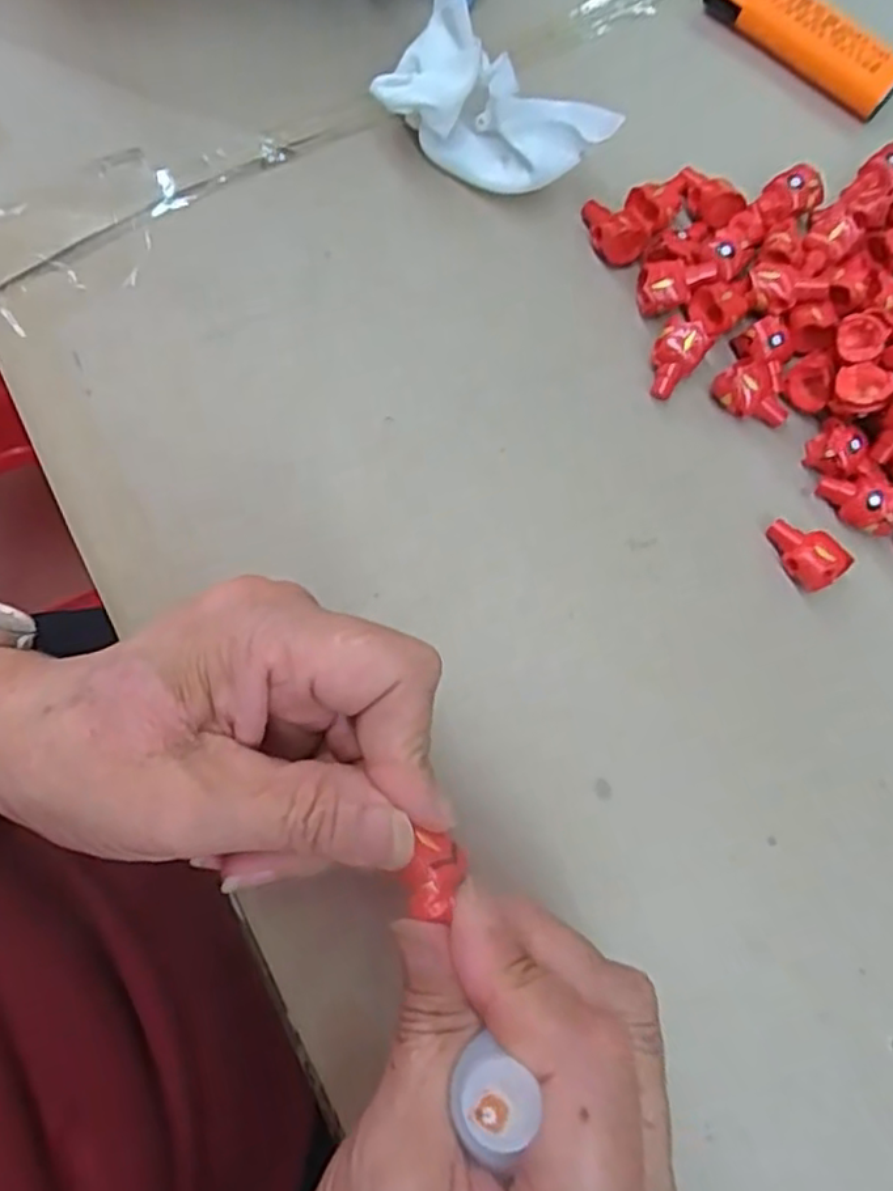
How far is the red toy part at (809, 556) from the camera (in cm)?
26.2
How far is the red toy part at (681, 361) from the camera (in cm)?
27.6
